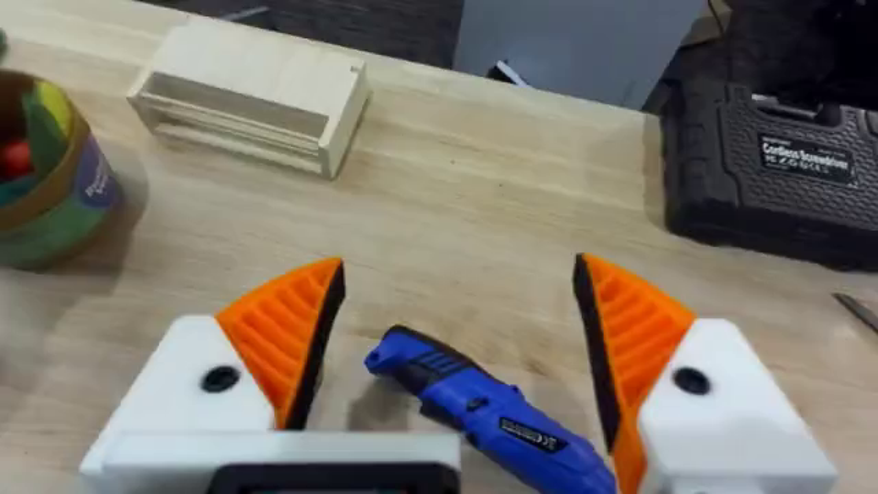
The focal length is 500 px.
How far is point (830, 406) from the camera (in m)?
0.433
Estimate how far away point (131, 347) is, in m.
0.396
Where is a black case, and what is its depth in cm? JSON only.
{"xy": [788, 206], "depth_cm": 44.7}
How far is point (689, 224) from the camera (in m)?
0.472
